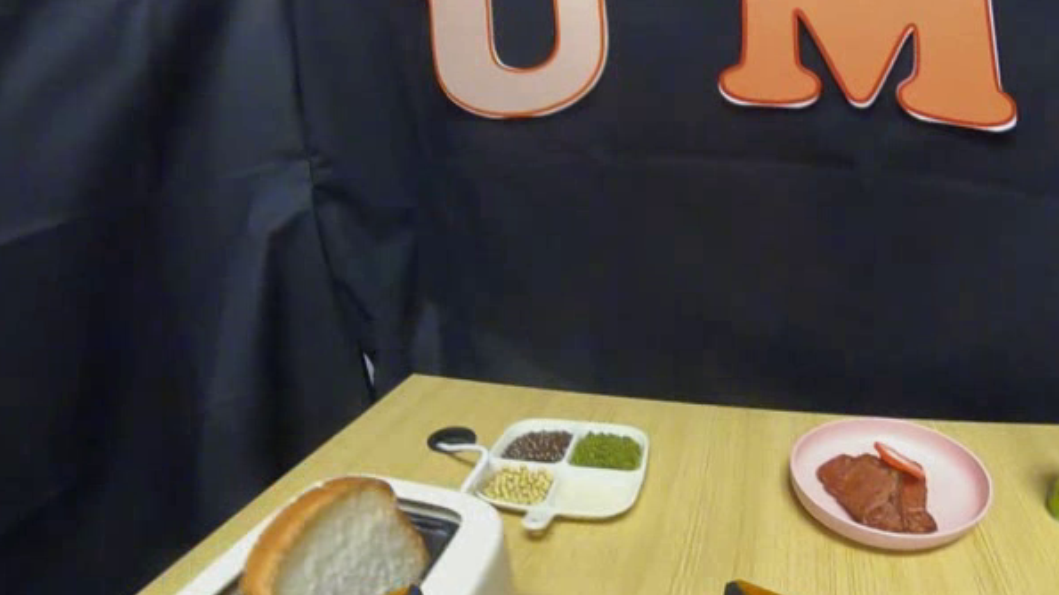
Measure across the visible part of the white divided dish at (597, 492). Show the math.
Actual size ≈ 16.9 cm
Opposite edges: (468, 474), (645, 474)
Size in pixels = 645 - 468 = 177 px
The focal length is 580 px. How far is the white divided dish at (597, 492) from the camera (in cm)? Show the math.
Depth = focal length × actual size / size in pixels = 580 × 16.9 / 177 = 55.4 cm
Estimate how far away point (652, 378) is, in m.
0.890
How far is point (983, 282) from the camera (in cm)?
61.2
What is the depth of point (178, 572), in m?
0.403
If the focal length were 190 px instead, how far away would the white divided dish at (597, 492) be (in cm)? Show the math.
Depth = focal length × actual size / size in pixels = 190 × 16.9 / 177 = 18.1 cm
